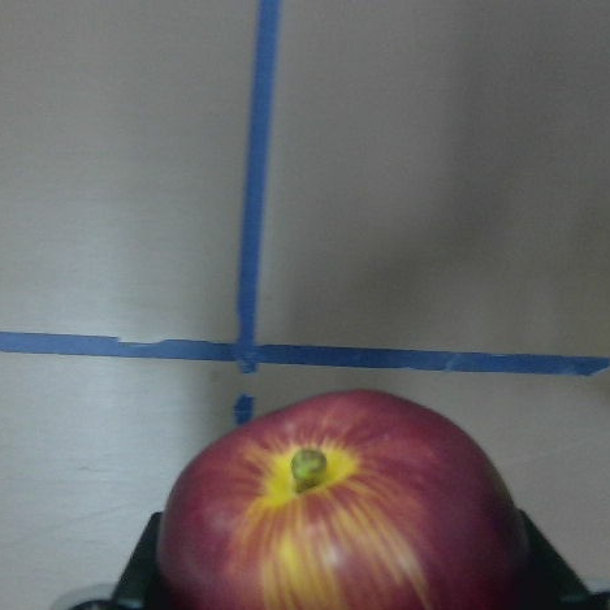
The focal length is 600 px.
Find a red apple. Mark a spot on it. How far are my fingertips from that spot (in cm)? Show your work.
Where the fingertips would meet: pixel (335, 530), depth: about 16.0 cm
Red apple: pixel (350, 507), depth: about 10.5 cm
Forward = object depth - fingertip depth = 10.5 - 16.0 = -5.5 cm
Right of the fingertips: about -0.2 cm
Down from the fingertips: about -2.4 cm
Straight-line distance = sqrt(forward^2 + right^2 + down^2) = sqrt((-5.5)^2 + (-0.2)^2 + (-2.4)^2) = 6.0 cm
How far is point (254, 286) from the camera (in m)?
0.295
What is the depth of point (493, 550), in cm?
11.3
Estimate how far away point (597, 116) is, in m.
0.285
